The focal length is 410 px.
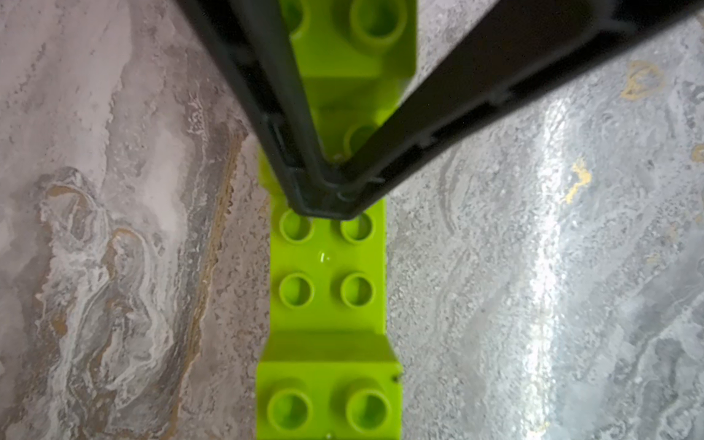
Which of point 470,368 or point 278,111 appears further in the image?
point 470,368

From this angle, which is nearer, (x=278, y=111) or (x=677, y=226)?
(x=278, y=111)

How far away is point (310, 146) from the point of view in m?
0.075

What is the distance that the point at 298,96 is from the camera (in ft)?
0.211

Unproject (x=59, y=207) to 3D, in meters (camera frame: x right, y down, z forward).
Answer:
(-0.107, -0.004, 0.145)

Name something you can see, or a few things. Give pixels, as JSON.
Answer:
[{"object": "chain", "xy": [327, 272]}]

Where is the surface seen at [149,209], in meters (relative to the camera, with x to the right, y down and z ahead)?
(-0.074, -0.003, 0.147)

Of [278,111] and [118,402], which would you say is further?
[118,402]

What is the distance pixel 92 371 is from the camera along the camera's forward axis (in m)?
0.142

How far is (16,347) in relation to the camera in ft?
0.461

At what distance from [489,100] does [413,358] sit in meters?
0.107

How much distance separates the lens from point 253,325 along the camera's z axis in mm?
147

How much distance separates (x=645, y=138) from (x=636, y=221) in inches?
1.15

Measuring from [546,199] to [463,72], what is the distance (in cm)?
10.9

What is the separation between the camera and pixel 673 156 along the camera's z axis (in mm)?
162

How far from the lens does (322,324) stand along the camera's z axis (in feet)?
0.342

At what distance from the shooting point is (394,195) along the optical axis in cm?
15.4

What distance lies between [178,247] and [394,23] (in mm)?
107
